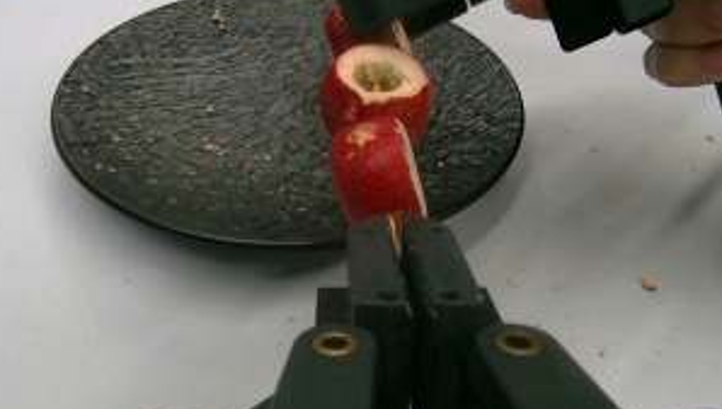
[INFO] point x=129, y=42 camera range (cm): 26
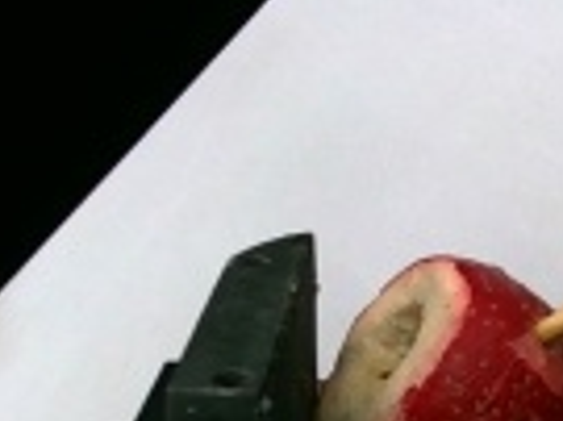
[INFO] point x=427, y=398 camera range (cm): 9
